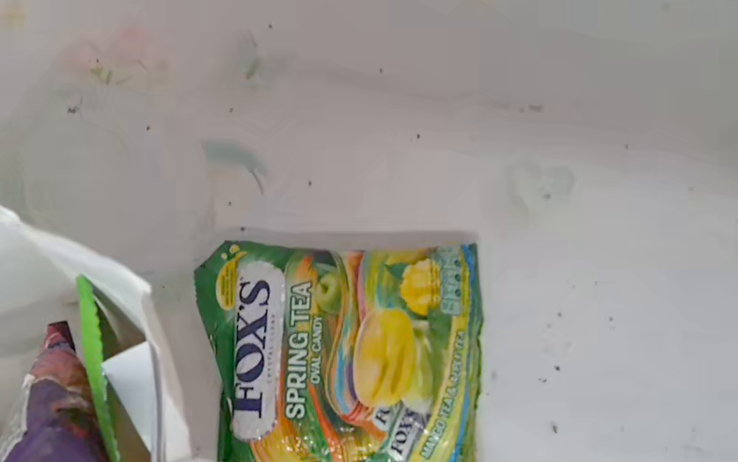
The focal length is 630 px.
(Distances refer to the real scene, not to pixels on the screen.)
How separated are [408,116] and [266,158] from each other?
0.304 feet

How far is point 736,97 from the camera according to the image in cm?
43.6

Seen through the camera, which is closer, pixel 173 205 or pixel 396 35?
pixel 173 205

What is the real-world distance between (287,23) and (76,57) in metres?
0.153

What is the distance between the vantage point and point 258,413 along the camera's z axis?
338mm

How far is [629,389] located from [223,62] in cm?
31.2

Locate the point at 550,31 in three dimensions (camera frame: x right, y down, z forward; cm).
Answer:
(10.3, -11.1, 45.0)

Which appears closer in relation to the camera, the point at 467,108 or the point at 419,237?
the point at 419,237

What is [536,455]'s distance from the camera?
36.4 cm

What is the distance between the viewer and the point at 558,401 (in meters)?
0.375

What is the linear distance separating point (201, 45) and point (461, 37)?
6.74 inches

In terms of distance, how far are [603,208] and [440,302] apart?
0.114 m

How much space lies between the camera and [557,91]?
1.430ft

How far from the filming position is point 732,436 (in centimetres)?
37.2

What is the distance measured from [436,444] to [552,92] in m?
0.217

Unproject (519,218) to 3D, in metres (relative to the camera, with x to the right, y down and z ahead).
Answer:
(0.082, -0.003, 0.409)

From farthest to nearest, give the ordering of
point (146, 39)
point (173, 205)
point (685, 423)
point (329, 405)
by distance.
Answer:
point (146, 39) → point (173, 205) → point (685, 423) → point (329, 405)

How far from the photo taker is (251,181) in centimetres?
41.3

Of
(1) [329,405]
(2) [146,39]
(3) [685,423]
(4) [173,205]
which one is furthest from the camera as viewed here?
(2) [146,39]

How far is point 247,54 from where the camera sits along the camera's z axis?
0.444 metres

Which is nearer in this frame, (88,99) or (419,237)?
(419,237)

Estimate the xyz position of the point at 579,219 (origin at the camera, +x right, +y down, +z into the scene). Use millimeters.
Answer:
(114, -2, 409)

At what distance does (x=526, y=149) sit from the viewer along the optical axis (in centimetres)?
42.3
